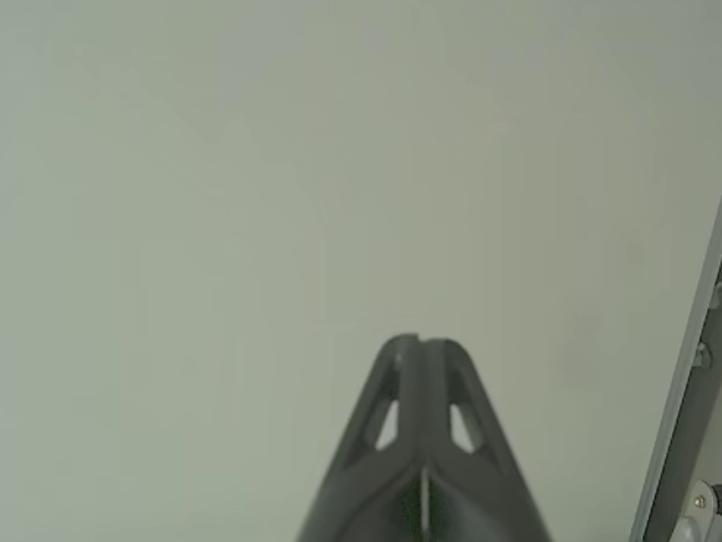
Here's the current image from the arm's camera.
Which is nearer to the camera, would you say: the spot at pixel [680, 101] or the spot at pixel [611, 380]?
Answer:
The spot at pixel [680, 101]
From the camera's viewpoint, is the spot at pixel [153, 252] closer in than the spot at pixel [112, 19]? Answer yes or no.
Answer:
No
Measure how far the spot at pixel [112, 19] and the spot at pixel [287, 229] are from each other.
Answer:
24.5 cm
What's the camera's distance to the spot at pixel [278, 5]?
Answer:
63.6 cm
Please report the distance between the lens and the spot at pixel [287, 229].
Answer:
73.5 cm
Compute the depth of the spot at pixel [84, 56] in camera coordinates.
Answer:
64.9 cm
